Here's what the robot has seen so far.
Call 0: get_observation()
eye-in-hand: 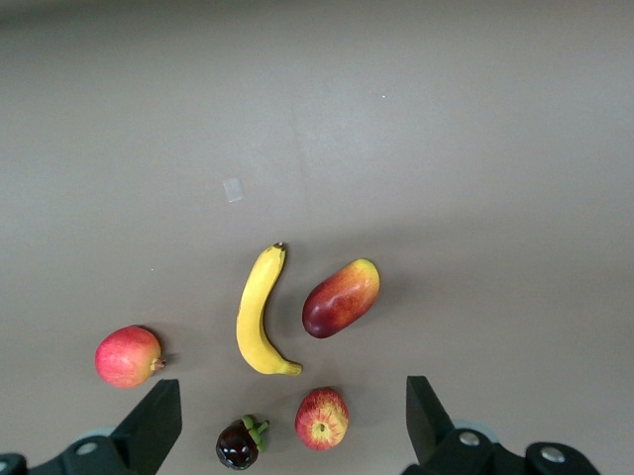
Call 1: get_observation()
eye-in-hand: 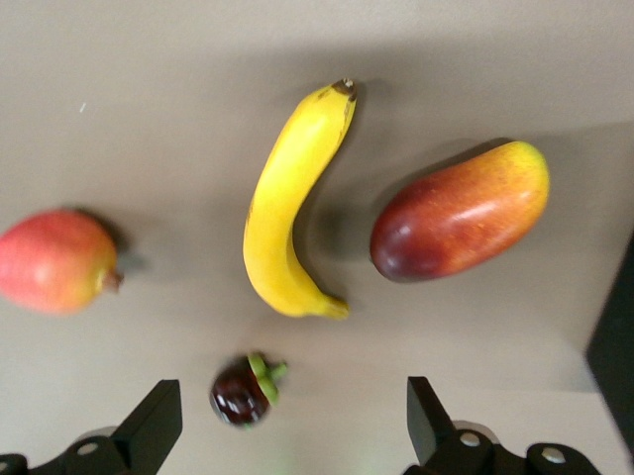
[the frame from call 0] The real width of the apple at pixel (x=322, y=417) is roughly 0.07 metres.
